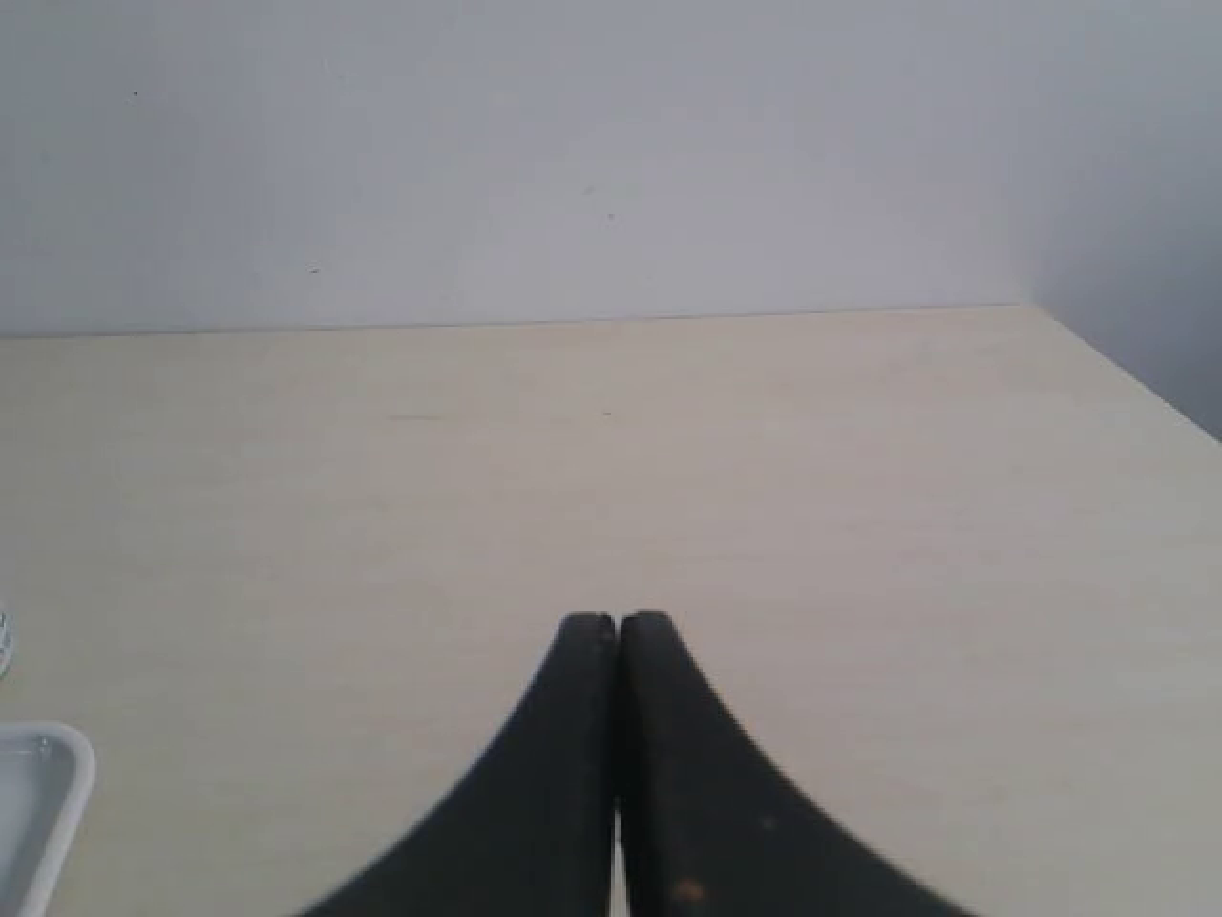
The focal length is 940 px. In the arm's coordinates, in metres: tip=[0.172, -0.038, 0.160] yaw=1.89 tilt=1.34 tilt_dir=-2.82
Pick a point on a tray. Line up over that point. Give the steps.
Tray: at (42, 812)
Where the gripper would land: below the image
Gap right in the image ≈ -0.186 m
Gap up in the image ≈ 0.113 m
Image right, in the arm's axes = (cos(yaw), sin(yaw)) = (cos(1.89), sin(1.89)) = (-0.314, 0.949)
Image up, in the arm's axes = (-sin(yaw), cos(yaw)) = (-0.949, -0.314)
Move = gap right × image right + gap up × image up = -0.186 × (-0.314, 0.949) + 0.113 × (-0.949, -0.314) = (-0.049, -0.212) m
Target = tip + move = (0.172, -0.038) + (-0.049, -0.212) = (0.123, -0.250) m
Distance to move = √((-0.049)² + (-0.212)²) = 0.218 m
Lined up to begin with (within 0.02 m)? 0.218 ≥ 0.02, so no
